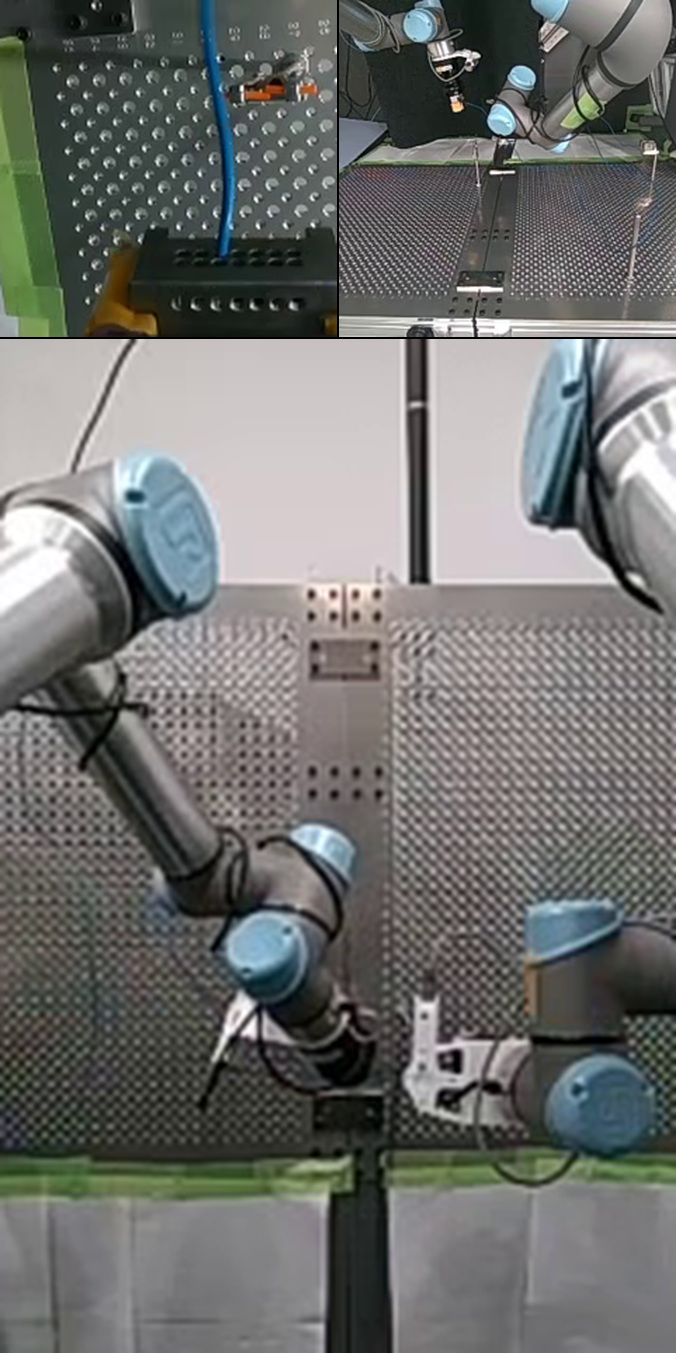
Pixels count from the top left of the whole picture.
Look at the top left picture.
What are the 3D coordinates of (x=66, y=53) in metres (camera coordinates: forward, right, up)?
(0.449, -0.072, 0.082)

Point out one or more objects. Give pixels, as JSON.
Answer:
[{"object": "blue cable", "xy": [226, 155]}, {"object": "black connector", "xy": [238, 270]}]

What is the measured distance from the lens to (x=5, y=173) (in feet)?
1.586

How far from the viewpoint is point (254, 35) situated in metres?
0.411

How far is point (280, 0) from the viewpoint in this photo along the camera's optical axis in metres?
0.402

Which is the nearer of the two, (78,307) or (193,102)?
(193,102)

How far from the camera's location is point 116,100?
17.59 inches

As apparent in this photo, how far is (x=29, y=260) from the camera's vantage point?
0.496m

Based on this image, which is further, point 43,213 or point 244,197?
point 43,213

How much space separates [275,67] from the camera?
412 millimetres

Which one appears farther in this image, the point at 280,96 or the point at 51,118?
the point at 51,118

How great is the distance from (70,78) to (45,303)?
182 millimetres

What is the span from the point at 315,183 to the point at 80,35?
195mm

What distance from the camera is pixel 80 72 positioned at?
1.474ft

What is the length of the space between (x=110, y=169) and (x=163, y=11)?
121 millimetres

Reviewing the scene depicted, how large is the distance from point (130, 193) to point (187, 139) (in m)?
0.061

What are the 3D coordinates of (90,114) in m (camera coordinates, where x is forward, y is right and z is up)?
(0.455, -0.056, 0.039)

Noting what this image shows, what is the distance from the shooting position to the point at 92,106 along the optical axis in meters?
0.453
